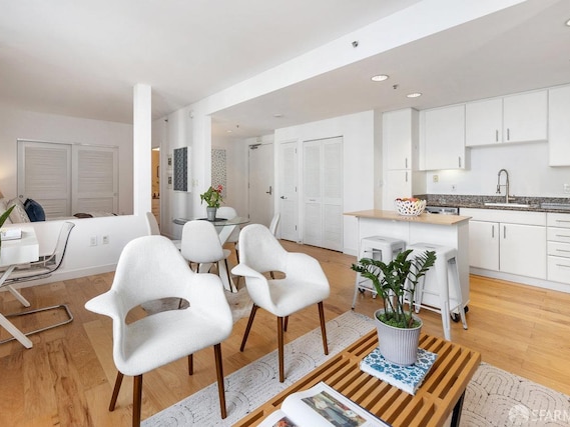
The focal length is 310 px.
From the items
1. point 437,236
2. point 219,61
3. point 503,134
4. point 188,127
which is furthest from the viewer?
point 188,127

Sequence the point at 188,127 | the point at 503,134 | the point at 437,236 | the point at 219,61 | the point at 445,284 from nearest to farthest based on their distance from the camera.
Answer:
the point at 445,284
the point at 437,236
the point at 219,61
the point at 503,134
the point at 188,127

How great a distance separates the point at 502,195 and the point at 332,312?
10.5 feet

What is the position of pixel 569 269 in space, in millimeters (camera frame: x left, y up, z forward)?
(-2999, -592, 3419)

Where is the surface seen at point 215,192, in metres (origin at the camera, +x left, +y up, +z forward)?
(0.80, 0.24, 3.56)

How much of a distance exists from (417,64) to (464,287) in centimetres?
204

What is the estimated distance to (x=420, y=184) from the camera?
16.2 ft

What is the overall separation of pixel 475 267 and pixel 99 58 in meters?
5.07

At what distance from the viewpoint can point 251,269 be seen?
197 cm

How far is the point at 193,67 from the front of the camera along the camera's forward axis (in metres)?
3.51

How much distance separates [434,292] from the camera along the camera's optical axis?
2.80 m

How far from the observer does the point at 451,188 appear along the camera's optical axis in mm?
4851

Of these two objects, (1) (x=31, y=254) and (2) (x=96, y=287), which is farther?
(2) (x=96, y=287)

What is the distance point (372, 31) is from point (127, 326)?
282 cm

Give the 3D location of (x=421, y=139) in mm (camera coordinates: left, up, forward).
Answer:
(-2049, 1120, 4792)

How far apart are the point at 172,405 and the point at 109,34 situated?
303cm

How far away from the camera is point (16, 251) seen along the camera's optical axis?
1.98 meters

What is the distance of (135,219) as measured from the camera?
4.16m

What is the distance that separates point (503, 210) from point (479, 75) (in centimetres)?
160

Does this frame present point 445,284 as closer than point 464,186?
Yes

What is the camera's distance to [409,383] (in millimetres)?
1179

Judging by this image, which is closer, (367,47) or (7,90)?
(367,47)

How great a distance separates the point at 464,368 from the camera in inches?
52.0
